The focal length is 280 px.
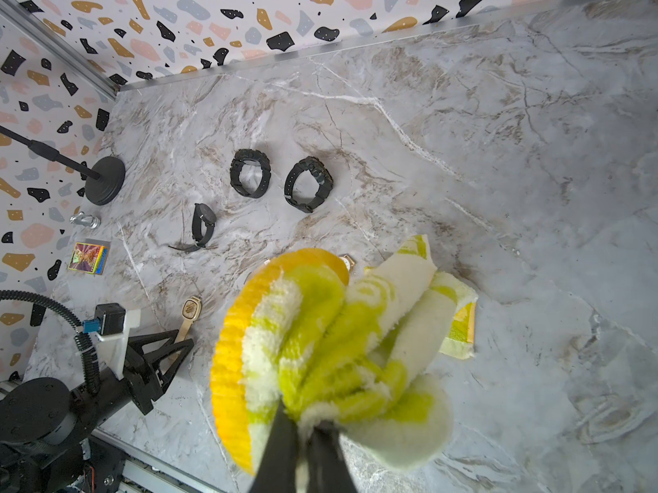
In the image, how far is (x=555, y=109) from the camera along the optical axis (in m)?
0.40

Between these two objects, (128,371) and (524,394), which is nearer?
(524,394)

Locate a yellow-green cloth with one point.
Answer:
(340, 324)

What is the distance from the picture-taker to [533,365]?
336 mm

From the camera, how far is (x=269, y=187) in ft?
1.60

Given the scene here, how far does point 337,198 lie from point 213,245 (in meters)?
0.24

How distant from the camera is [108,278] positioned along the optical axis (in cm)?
54.0

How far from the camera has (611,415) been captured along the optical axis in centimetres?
31.1

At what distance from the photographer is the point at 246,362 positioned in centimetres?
8.9

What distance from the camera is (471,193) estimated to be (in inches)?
15.70

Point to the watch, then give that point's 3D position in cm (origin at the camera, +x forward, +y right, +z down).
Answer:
[192, 308], at (46.0, -24.0, 10.1)

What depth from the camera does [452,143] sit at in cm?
42.3

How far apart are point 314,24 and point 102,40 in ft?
1.67

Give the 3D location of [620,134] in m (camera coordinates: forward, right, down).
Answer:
(0.372, 0.351, -0.127)

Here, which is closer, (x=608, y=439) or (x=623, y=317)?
(x=608, y=439)

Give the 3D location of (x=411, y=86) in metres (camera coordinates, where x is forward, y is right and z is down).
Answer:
(0.464, 0.131, -0.243)

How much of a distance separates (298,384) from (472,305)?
33.3cm

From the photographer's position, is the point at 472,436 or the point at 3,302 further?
the point at 3,302

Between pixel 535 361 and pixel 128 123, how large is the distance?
899mm
